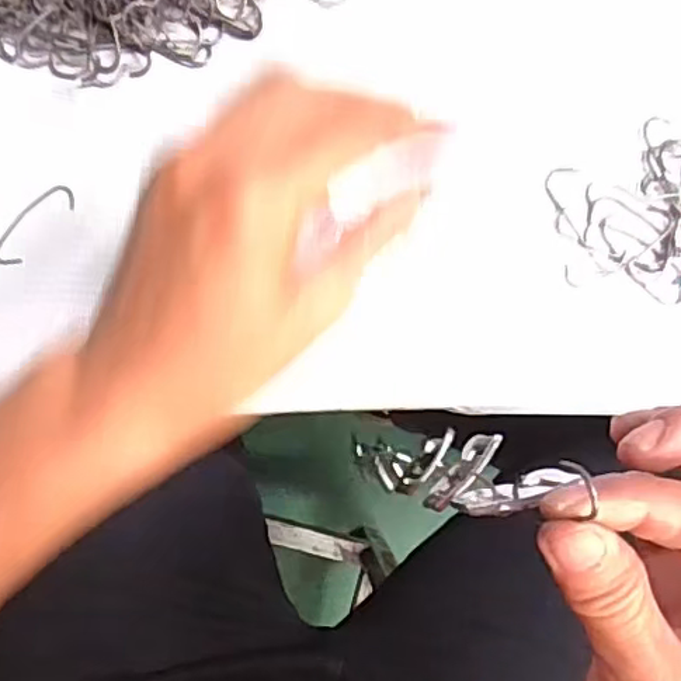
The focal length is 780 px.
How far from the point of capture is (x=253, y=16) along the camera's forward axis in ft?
1.098

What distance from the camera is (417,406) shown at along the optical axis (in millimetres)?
331

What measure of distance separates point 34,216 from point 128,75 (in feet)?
0.225

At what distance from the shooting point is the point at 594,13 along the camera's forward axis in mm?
350

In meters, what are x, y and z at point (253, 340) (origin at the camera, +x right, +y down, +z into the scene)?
(-0.024, 0.001, 0.214)

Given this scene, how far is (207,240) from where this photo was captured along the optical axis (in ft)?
0.652

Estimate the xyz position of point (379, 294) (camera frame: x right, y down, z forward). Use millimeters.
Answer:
(15, -17, 327)

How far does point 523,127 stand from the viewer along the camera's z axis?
341mm

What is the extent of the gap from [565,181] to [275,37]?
0.437 ft

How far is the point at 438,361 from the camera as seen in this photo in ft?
1.094

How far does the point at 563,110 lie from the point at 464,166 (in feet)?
0.160

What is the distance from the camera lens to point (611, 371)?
0.342 m

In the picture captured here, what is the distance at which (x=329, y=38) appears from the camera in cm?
33.9

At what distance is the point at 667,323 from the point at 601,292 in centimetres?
3.3

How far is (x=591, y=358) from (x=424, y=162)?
15.3 cm

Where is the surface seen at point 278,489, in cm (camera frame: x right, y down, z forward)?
(-8.8, 21.2, 106.9)

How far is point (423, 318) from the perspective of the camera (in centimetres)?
33.2
